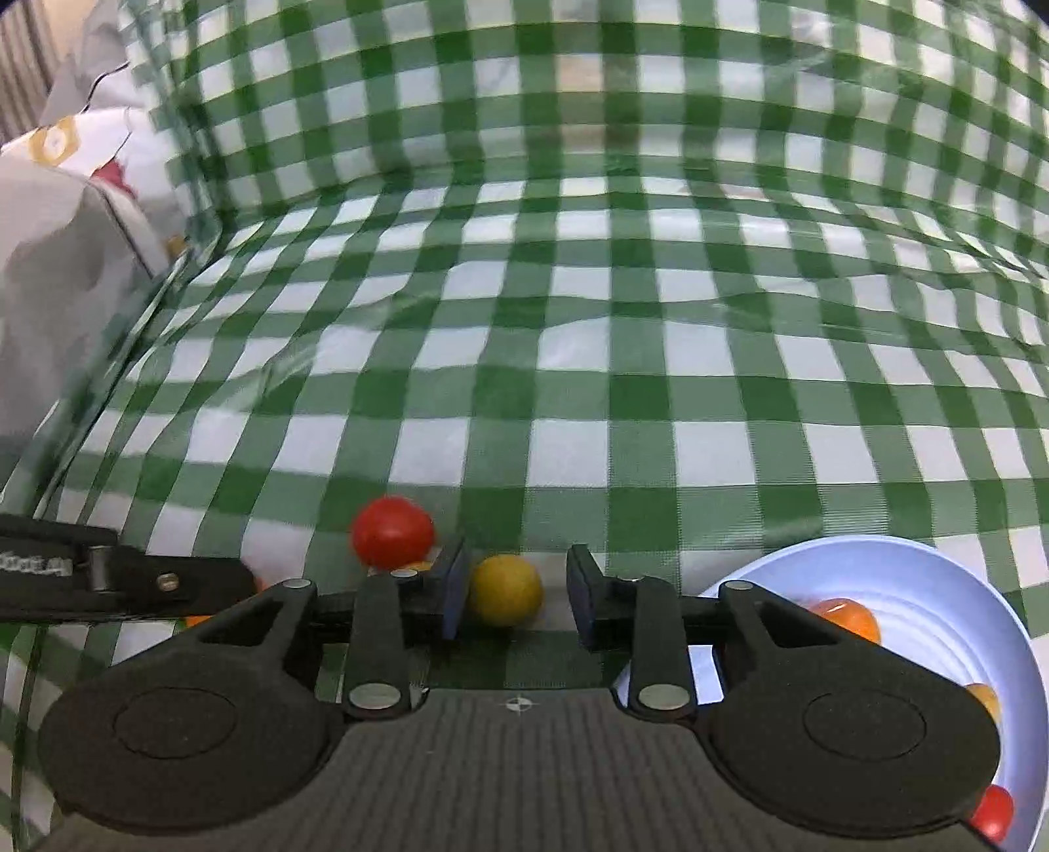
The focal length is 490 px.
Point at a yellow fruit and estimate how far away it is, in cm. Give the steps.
Location: (504, 584)
Edges: (506, 554), (506, 626)
Apparent size = 626 - 554 = 72 px
Physical size ≈ 2.5 cm
Distance = focal length × physical size / apparent size = 490 × 2.5 / 72 = 17.0 cm
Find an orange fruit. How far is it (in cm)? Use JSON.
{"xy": [846, 613], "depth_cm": 11.9}
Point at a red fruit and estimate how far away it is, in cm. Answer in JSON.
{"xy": [391, 533], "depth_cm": 16.5}
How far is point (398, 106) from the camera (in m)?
0.32
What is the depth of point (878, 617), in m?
0.14
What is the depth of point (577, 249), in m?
0.29
